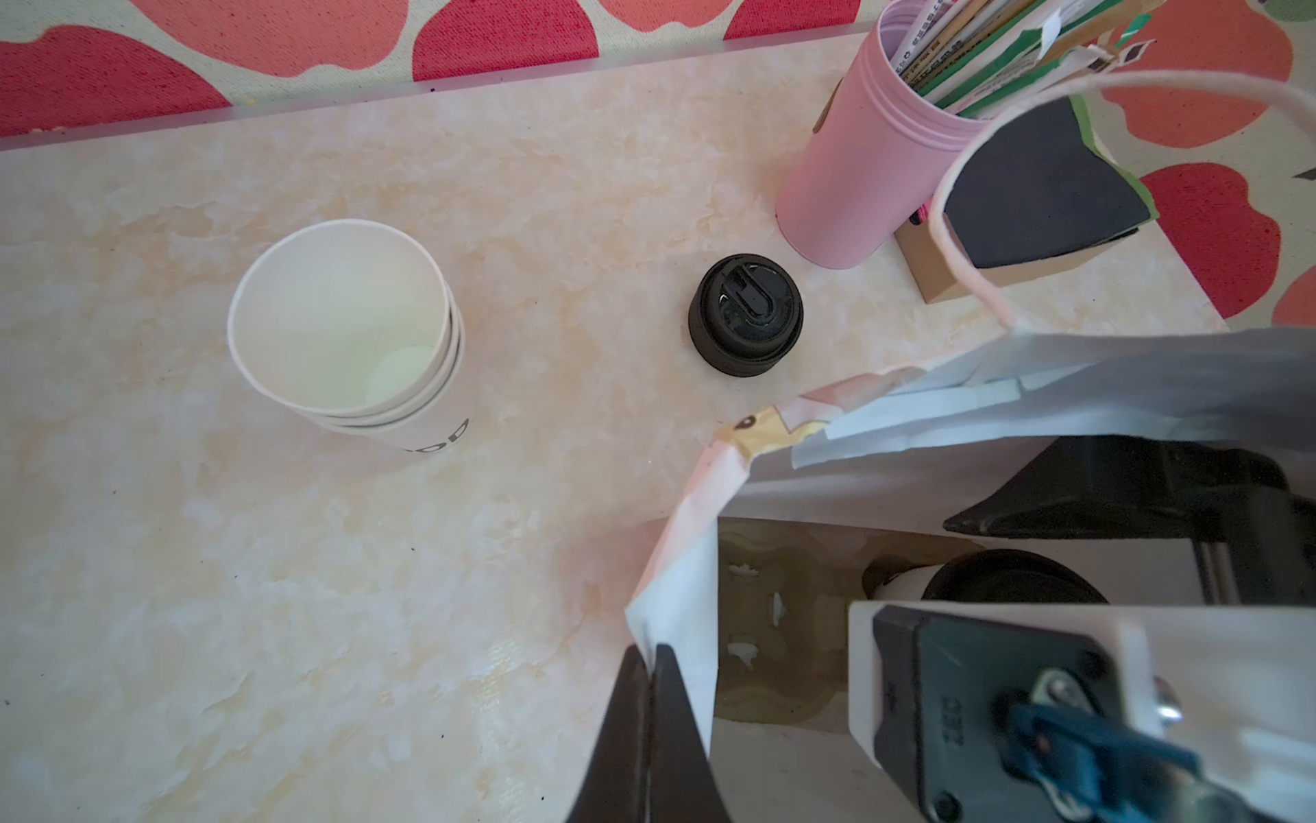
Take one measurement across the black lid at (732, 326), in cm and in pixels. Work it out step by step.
Physical span ≈ 9.1 cm
Edge pixels: (703, 356), (786, 273)
Span in pixels = √((786 - 703)² + (356 - 273)²) = 117 px
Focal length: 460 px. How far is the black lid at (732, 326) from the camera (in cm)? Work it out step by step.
Distance = focal length × physical span / span in pixels = 460 × 9.1 / 117 = 35.8 cm
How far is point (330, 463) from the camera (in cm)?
31.7
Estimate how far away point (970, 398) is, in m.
0.129
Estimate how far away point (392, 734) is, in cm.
28.1
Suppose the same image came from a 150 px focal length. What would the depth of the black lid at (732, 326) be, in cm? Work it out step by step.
Distance = focal length × physical span / span in pixels = 150 × 9.1 / 117 = 11.7 cm
